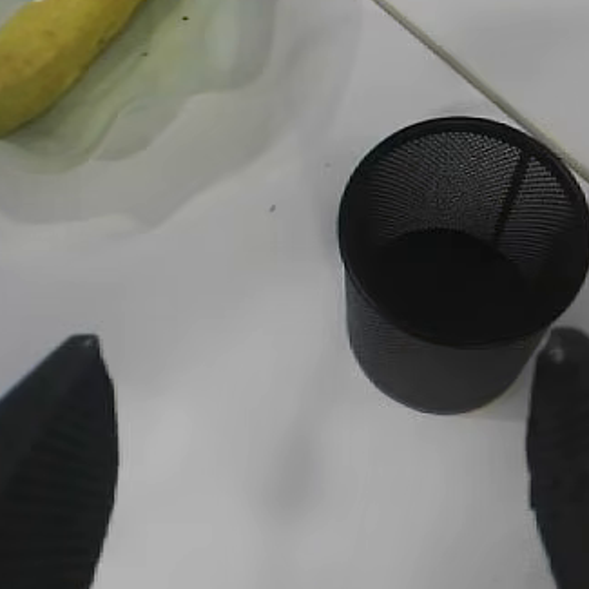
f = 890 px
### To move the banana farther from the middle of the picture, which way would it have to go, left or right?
left

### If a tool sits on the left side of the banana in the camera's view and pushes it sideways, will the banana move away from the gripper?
no

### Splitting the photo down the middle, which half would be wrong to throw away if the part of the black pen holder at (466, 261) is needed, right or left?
right

